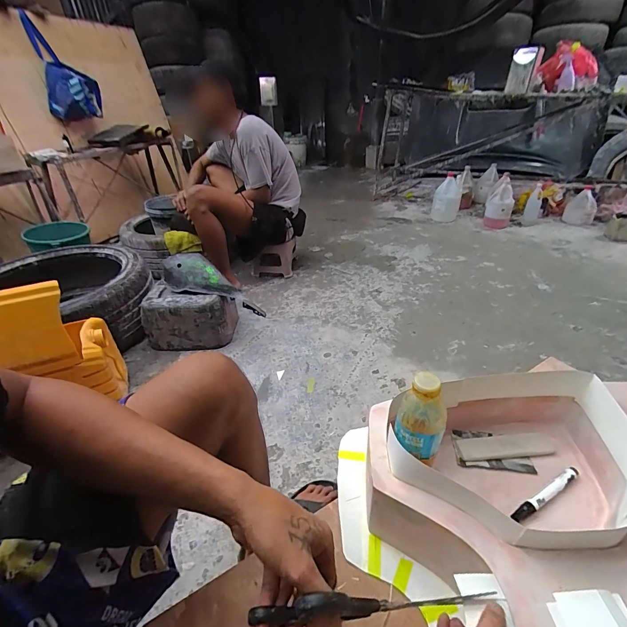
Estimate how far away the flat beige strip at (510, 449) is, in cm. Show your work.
Edge pixels: (455, 451), (552, 443)
Real span parallel to the image plane ≈ 16.3 cm
Apparent span = √((552 - 455)² + (451 - 443)²) = 97 px
Focal length ≈ 330 px
Distance = focal length × real span / apparent span = 330 × 16.3 / 97 = 55.5 cm
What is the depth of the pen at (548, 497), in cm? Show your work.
Edge pixels: (513, 520), (577, 469)
Real span parallel to the image plane ≈ 12.0 cm
Apparent span = √((577 - 513)² + (520 - 469)²) = 82 px
Distance = focal length × real span / apparent span = 330 × 12.0 / 82 = 48.3 cm
